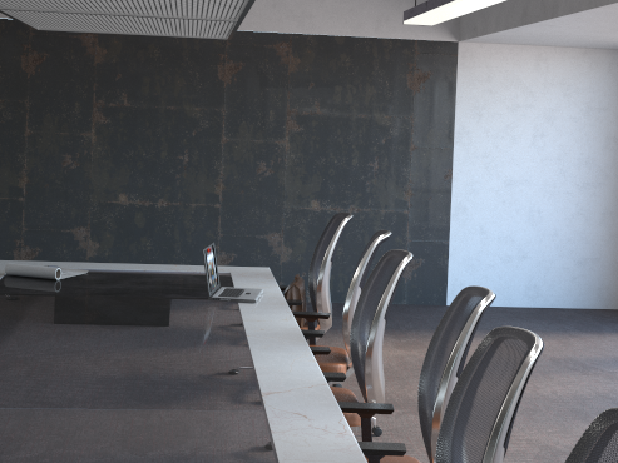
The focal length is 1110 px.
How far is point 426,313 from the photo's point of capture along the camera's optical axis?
33.8 ft

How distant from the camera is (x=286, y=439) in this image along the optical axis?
3.61 metres

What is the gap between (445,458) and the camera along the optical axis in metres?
3.54

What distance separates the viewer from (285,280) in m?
10.6

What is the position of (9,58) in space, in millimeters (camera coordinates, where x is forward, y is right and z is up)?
(10092, -2743, 1588)

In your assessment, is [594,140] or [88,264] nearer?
[88,264]

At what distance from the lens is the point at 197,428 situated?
3706 millimetres

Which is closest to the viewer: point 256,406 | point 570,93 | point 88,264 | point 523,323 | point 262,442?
point 262,442

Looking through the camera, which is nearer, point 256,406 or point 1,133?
point 256,406

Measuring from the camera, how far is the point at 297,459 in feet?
11.2

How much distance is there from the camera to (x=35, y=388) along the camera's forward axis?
13.5 feet

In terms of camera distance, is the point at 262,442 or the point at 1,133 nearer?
the point at 262,442

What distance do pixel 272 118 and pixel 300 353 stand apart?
5760 millimetres

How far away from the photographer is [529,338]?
332 centimetres

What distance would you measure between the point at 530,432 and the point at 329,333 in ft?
9.46

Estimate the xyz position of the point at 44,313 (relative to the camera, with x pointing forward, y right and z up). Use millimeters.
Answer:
(5564, -1308, -402)

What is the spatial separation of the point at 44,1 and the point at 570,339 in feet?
18.1

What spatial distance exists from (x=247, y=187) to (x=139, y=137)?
3.63 feet

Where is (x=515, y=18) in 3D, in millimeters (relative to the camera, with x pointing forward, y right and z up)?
(8671, 1636, 1688)

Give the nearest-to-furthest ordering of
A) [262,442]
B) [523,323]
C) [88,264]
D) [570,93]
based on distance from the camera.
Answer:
[262,442] < [88,264] < [523,323] < [570,93]

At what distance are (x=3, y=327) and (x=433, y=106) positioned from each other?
20.3 ft

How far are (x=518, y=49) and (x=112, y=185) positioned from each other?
13.4 feet

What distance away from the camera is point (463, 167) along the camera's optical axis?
35.0 feet
